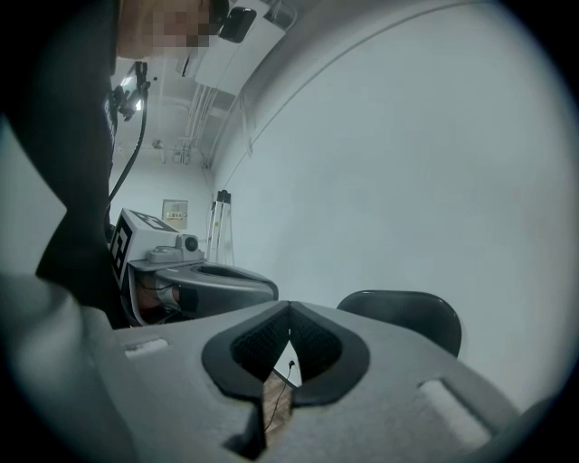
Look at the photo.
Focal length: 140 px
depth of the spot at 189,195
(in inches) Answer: Roughly 93.4 in.
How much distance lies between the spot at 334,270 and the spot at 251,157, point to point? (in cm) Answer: Roughly 118.5 cm.
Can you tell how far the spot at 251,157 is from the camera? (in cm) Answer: Roughly 116.5 cm.
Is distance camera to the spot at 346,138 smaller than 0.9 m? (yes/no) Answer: Yes.
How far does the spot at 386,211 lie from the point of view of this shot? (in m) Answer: Roughly 0.390 m.
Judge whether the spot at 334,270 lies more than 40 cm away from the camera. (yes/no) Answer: Yes.
